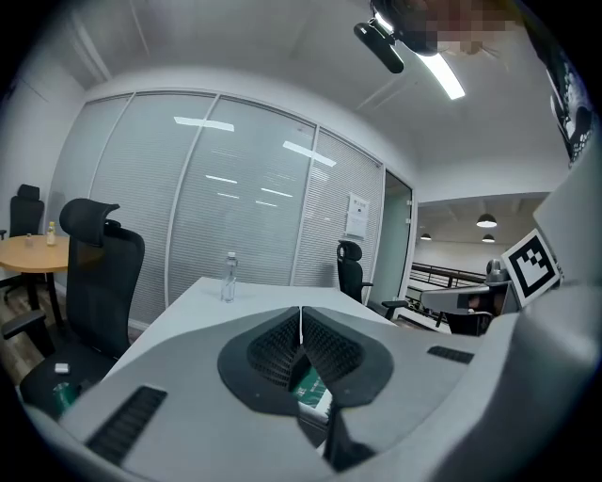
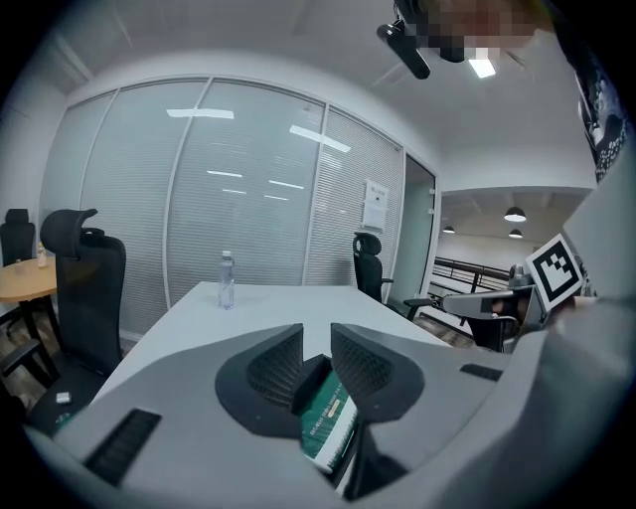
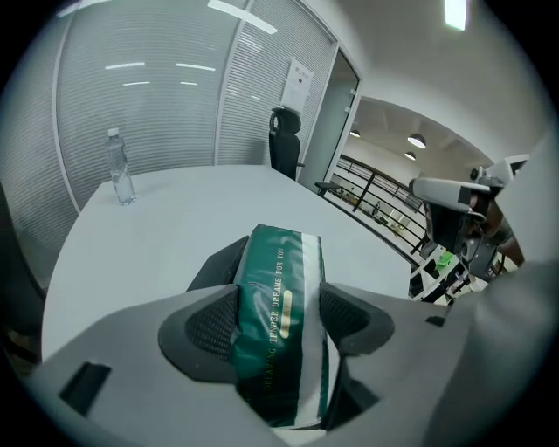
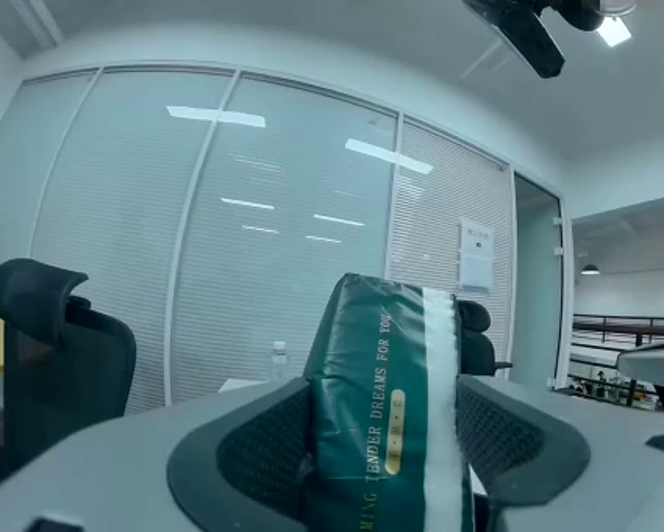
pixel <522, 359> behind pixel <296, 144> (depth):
0.35 meters.
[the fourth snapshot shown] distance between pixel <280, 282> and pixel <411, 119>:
1.40 meters.
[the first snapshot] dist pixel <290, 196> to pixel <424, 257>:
5.76 meters.
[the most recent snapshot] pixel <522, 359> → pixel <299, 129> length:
2.59 meters.
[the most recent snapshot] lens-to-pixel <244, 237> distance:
1.20 meters.
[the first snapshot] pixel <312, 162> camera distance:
1.33 meters.
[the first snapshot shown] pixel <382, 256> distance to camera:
2.01 meters.
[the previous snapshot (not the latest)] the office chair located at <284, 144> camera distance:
0.82 meters.
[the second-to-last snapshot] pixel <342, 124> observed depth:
1.76 meters.
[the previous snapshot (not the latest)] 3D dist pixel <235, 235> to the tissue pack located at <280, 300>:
0.26 meters.
